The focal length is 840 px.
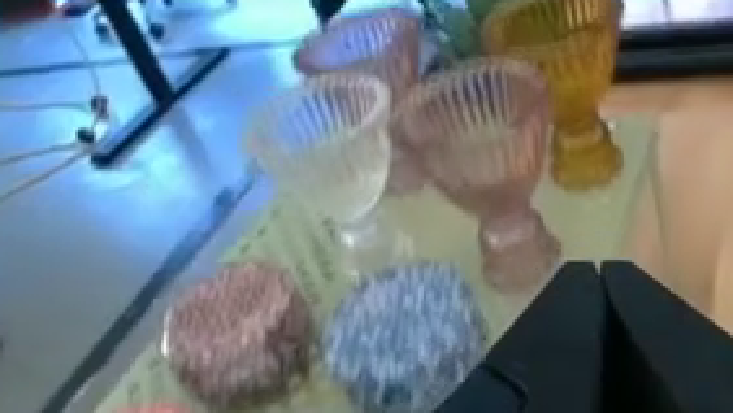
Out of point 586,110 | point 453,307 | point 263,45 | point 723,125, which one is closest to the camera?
point 453,307

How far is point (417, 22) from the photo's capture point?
1.410ft

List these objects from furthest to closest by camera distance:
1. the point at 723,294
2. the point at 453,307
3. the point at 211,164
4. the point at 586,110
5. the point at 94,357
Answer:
the point at 211,164
the point at 94,357
the point at 723,294
the point at 586,110
the point at 453,307

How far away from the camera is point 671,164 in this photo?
0.621 meters

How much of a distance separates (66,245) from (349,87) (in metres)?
2.271

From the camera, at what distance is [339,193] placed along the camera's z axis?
38.0 cm

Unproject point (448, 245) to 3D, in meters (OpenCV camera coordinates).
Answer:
(0.042, 0.019, 0.418)

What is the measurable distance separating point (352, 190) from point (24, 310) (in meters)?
2.107

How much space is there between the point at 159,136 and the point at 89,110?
0.473 metres

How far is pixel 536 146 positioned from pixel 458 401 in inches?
10.75

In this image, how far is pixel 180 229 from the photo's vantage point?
7.816 feet

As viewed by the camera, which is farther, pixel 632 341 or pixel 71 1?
pixel 71 1

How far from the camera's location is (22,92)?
3606 millimetres

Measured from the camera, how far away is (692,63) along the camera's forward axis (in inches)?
27.46

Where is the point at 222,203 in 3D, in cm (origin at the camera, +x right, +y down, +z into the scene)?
(-38.3, -1.1, 243.2)

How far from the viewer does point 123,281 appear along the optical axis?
226.8 cm

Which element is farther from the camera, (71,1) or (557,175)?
(71,1)

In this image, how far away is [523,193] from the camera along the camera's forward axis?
34.8cm

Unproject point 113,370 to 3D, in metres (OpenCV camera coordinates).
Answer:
(-0.538, 0.353, 1.986)

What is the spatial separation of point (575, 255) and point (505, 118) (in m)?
0.084

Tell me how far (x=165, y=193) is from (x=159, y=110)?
59.1cm

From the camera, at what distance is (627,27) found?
77.1 cm

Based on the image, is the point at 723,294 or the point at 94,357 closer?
the point at 723,294
